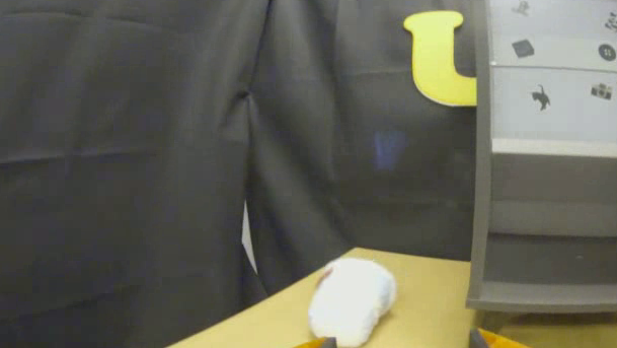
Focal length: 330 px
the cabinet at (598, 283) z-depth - 0.25 m
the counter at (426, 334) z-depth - 0.45 m
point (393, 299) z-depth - 0.52 m
